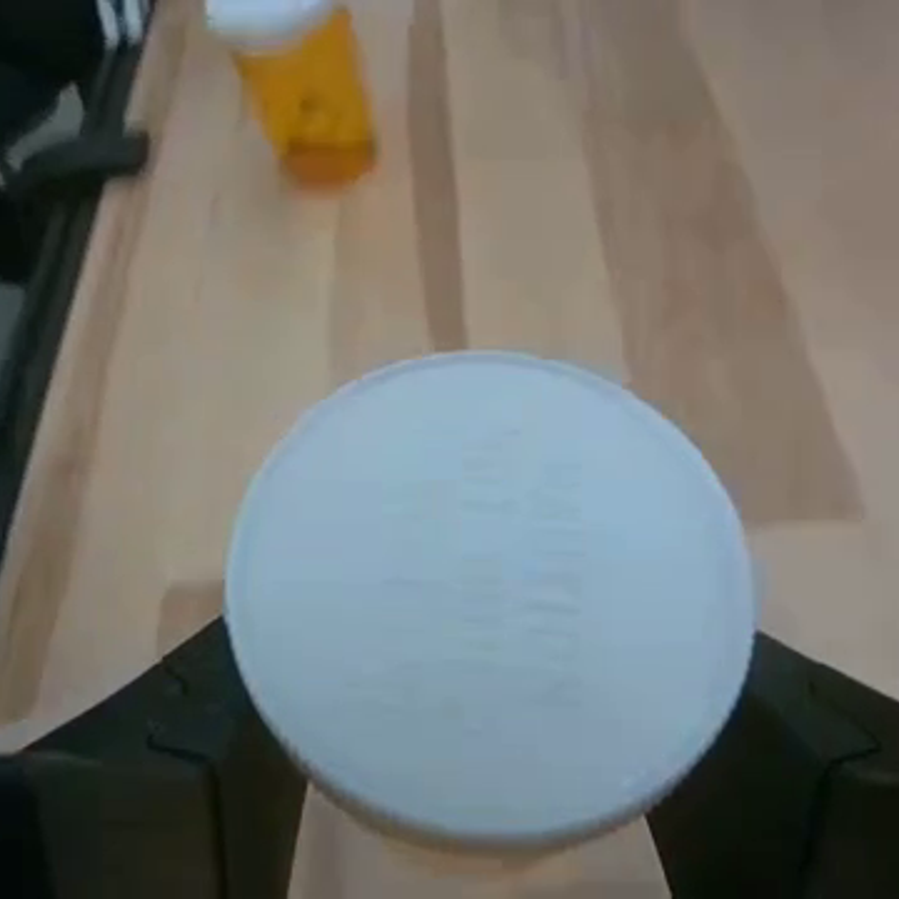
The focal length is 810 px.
[request] To pan the camera from the white cap @ (490, 573) toward the bottle @ (290, 38), which way should it not turn, left or right?
A) right
B) left
[reply] A
[request] From the camera, which is not to the right of the other, the white cap @ (490, 573) or the bottle @ (290, 38)?
A) the white cap
B) the bottle
[reply] B
